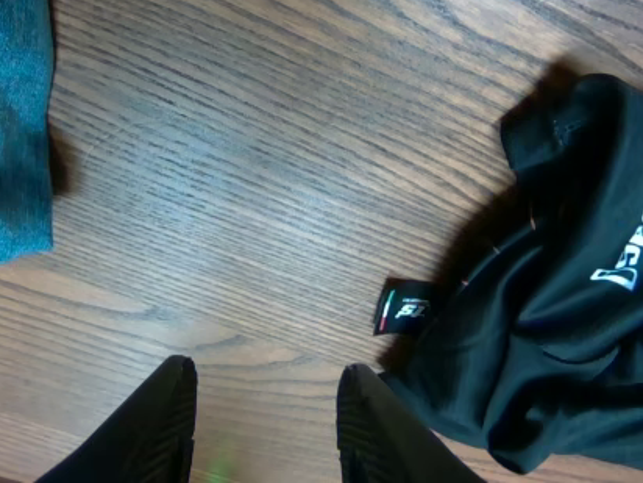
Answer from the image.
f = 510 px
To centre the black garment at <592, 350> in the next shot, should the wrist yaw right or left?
Right.

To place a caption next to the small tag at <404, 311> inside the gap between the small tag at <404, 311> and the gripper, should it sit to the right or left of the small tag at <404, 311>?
Left.

